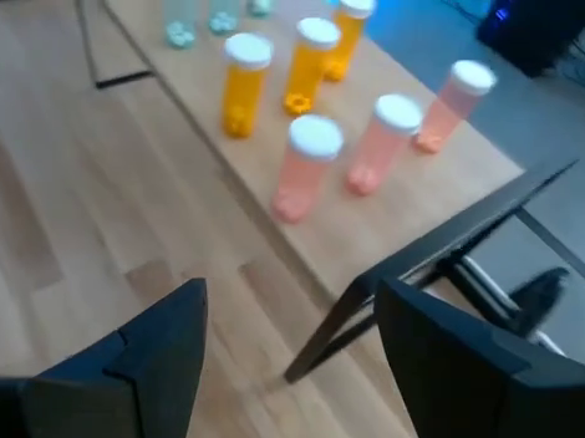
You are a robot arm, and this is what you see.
In this photo, which edge of the yellow medicine bottle at pixel (x=247, y=47) faces toward the orange medicine bottle at pixel (x=471, y=81): right or left?
Right

If the wrist rolled 180 degrees so the camera is upside down, would the orange medicine bottle at pixel (x=471, y=81) show up to the left or right of the yellow medicine bottle at pixel (x=247, y=47)?
Left

